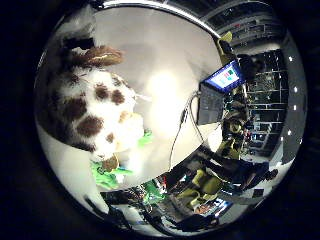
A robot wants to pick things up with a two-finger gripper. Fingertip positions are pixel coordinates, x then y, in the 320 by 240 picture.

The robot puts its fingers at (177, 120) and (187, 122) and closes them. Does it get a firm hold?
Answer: Yes

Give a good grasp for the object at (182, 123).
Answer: [[177, 121], [188, 117]]

